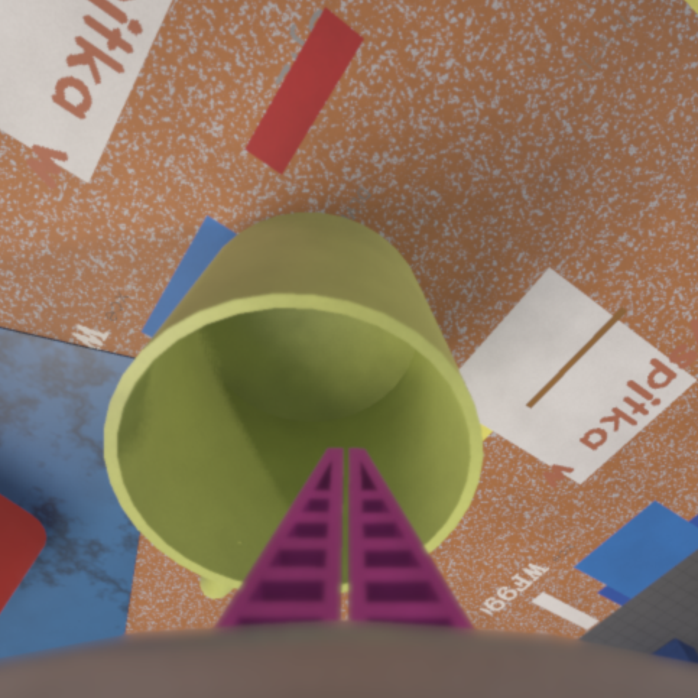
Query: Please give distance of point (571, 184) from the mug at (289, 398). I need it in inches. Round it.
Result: 5
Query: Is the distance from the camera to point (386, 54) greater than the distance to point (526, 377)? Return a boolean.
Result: false
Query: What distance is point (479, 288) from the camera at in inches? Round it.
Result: 7
